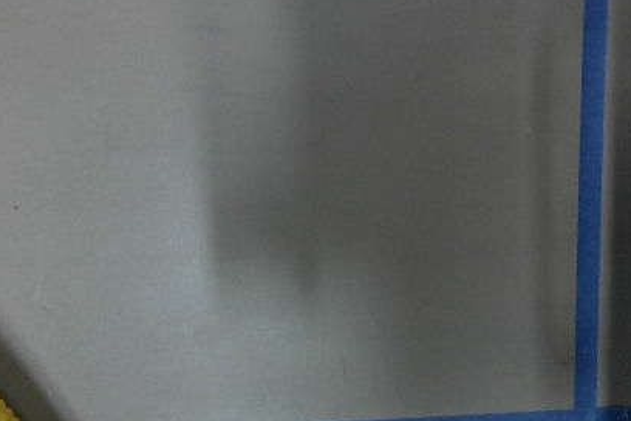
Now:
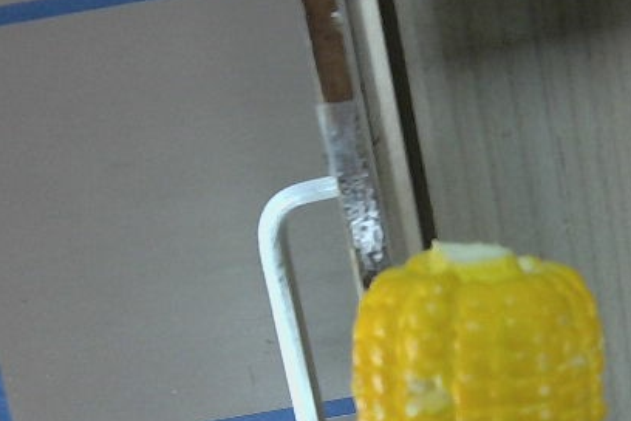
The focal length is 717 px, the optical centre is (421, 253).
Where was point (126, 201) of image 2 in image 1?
[208, 84]
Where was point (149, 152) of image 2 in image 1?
[258, 18]
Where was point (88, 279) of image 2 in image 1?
[127, 191]
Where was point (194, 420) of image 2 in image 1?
out of view
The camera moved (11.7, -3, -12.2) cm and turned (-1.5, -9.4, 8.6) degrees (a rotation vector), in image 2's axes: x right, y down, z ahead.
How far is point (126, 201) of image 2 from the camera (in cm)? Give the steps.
Match in image 1: (208, 84)
Lens distortion: small
Without the rotation = (208, 84) rotated by (1.5, 9.4, -8.6) degrees = (307, 95)
Disparity in x = 307 - 126 = 181 px
Pixels from centre = 307 - 421 = -114 px
Depth = (focal length × move right - pixels from centre × move ahead) / disparity = (717 × 11.7 - (-114) × (-12.2)) / 181 = (8388.9 - 1390.8) / 181 = 6998.1 / 181 = 38.7 cm
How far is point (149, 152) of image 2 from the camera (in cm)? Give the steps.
Match in image 1: (258, 18)
Lens distortion: small
Without the rotation = (258, 18) rotated by (1.5, 9.4, -8.6) degrees = (343, 22)
Disparity in x = 343 - 149 = 194 px
Pixels from centre = 343 - 421 = -78 px
Depth = (focal length × move right - pixels from centre × move ahead) / disparity = (717 × 11.7 - (-78) × (-12.2)) / 194 = (8388.9 - 951.6) / 194 = 7437.3 / 194 = 38.3 cm
